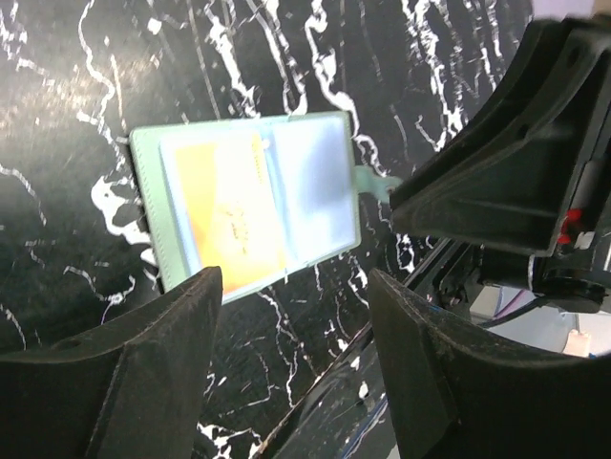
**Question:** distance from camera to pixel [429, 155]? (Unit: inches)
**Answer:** Roughly 14 in

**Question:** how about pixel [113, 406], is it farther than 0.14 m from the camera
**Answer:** No

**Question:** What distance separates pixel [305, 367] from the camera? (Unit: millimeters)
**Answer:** Roughly 278 mm

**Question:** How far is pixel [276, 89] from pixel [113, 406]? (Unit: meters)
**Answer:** Roughly 0.22 m

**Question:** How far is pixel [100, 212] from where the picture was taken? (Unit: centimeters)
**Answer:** Roughly 18 cm

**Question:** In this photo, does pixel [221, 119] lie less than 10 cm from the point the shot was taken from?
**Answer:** No

